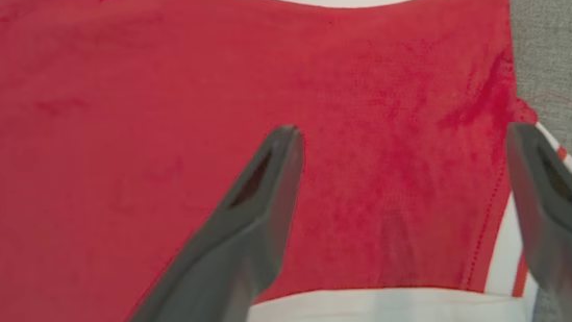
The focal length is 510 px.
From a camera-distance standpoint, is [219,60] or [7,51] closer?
[219,60]

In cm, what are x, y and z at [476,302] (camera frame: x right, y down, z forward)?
(6.1, 4.6, 16.3)

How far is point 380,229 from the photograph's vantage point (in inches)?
7.15

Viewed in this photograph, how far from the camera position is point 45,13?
10.11 inches

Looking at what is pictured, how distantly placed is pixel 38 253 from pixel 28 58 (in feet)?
0.293

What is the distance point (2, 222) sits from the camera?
245 mm

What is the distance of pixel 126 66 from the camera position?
0.767ft

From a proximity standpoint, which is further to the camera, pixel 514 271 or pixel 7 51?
pixel 7 51

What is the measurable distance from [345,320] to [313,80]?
8.6 centimetres

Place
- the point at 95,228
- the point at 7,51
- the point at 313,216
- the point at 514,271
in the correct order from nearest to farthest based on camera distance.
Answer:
the point at 514,271 < the point at 313,216 < the point at 95,228 < the point at 7,51

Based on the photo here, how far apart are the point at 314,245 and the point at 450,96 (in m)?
0.072

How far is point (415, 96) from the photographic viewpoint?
181mm

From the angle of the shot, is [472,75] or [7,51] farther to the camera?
[7,51]

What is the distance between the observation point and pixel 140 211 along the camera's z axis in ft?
0.721

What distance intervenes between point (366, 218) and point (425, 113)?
1.69 inches

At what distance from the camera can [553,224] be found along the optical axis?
0.252 feet

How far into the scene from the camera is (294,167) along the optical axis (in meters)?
0.100

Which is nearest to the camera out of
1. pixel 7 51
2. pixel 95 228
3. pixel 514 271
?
pixel 514 271

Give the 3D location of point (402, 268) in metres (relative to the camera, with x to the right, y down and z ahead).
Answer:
(0.040, 0.037, 0.177)

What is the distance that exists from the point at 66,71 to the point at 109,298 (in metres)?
0.102

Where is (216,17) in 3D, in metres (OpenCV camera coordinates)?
(-0.029, -0.061, 0.218)

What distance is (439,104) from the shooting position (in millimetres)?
176

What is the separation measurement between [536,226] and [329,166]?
0.112 meters
